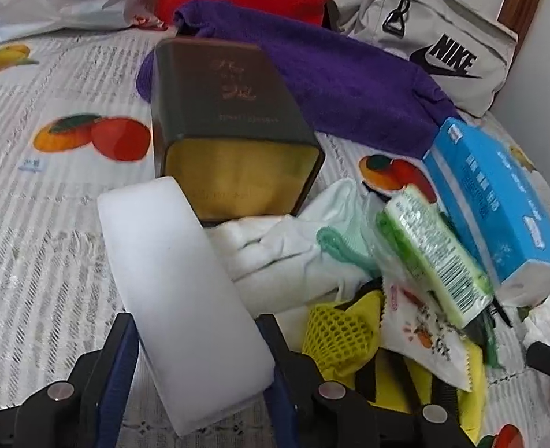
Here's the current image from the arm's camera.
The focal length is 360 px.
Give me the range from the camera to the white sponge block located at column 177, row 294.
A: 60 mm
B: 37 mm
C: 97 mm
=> C
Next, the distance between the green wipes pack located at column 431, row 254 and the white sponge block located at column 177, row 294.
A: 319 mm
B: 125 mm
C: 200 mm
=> B
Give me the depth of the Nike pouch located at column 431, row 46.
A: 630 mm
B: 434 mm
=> B
